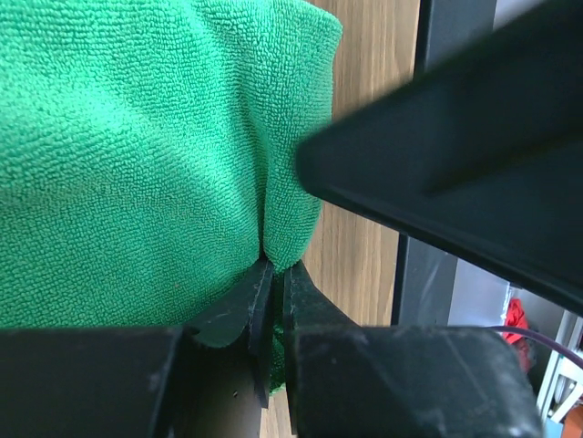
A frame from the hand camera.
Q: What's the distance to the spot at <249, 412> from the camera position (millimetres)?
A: 90 millimetres, roughly.
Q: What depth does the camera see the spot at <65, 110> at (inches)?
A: 3.3 inches or so.
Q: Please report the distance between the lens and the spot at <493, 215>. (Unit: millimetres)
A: Roughly 74 millimetres.
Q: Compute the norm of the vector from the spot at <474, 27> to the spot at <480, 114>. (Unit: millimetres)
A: Just about 270 millimetres.
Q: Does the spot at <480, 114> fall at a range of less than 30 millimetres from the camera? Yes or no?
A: No.
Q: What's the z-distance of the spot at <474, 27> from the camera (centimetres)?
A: Depth: 28.0 centimetres.
